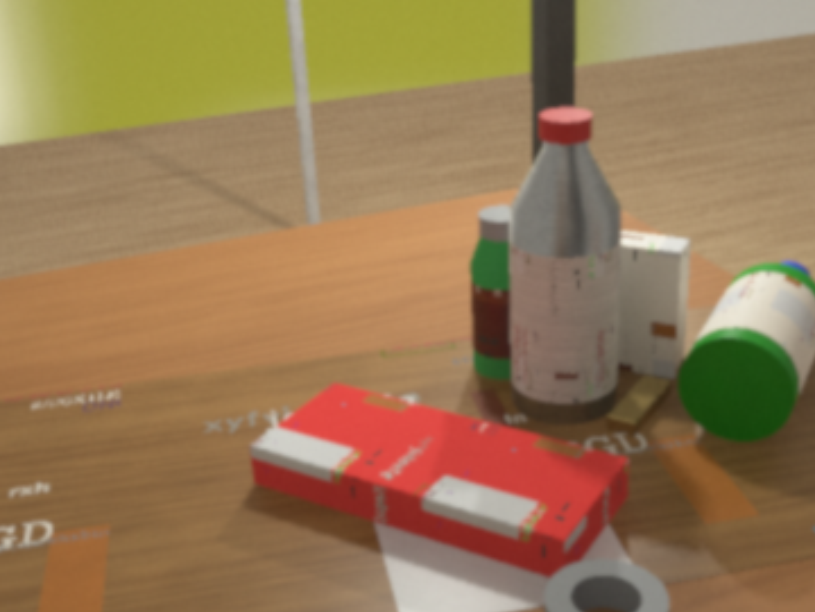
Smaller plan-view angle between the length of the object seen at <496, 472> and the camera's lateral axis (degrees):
32
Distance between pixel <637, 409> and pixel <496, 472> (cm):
12.6
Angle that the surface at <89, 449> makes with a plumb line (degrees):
90
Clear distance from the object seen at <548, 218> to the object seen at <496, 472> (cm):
5.2
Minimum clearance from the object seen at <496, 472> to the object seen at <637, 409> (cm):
6.0
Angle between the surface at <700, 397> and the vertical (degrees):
0
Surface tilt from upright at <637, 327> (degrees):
0
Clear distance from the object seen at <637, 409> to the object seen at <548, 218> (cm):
0.7
